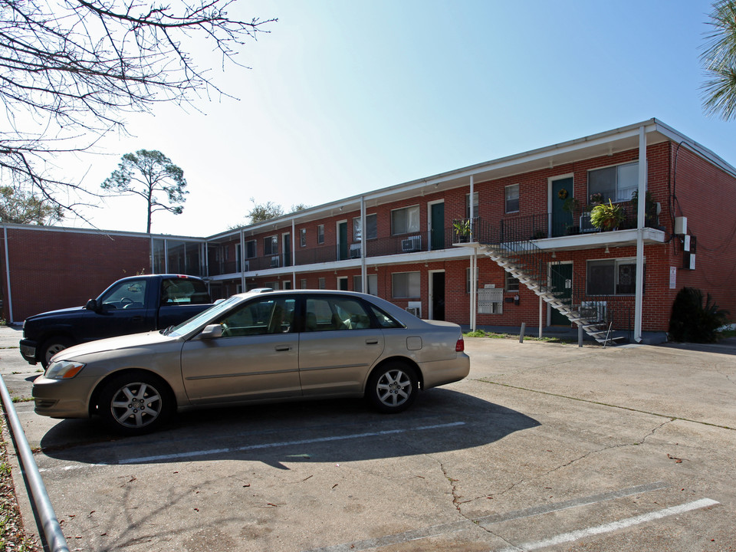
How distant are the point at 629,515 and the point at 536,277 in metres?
12.0

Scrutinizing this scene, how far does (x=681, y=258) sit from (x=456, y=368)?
11292 millimetres

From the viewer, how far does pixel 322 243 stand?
85.8 feet

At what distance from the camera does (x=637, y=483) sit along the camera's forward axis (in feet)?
11.9

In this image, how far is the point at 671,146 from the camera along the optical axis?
13.2 m

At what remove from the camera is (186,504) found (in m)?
3.33

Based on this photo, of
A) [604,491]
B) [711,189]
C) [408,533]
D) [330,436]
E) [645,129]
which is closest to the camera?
[408,533]

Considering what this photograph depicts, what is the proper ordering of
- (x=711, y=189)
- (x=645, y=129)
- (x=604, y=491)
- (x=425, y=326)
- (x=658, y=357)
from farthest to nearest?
(x=711, y=189) > (x=645, y=129) > (x=658, y=357) > (x=425, y=326) > (x=604, y=491)

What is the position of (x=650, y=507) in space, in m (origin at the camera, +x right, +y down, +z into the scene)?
(1.93, 1.58, 3.22)

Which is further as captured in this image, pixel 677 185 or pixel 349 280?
pixel 349 280

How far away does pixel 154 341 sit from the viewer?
490cm

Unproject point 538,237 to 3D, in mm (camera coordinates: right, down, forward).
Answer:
(5612, -1276, 15497)

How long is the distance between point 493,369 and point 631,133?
7933 millimetres

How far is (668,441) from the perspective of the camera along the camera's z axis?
4600 mm

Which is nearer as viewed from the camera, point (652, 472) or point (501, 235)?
point (652, 472)

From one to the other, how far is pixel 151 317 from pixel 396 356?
16.8 ft

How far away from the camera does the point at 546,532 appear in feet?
9.62

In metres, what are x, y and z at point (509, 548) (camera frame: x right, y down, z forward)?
(0.83, 1.59, 2.76)

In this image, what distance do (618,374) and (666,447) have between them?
4.05 meters

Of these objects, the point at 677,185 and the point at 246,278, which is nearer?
the point at 677,185

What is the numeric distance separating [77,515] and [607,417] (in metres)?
5.25

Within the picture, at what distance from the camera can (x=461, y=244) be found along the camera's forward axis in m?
15.5

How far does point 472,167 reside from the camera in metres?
16.1
